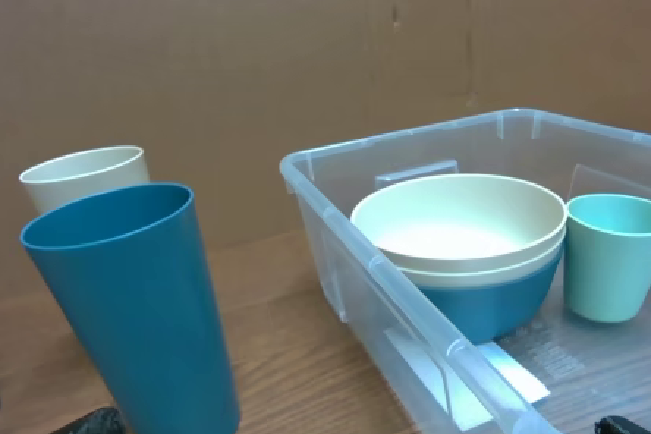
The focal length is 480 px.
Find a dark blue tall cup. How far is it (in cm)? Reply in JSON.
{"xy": [115, 247], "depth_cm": 22.9}
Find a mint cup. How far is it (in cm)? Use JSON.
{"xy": [606, 283], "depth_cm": 35.5}
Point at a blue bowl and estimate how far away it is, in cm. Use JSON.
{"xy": [486, 311], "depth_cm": 34.0}
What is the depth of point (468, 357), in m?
0.178
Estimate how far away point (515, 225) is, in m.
0.425
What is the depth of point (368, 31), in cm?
55.5
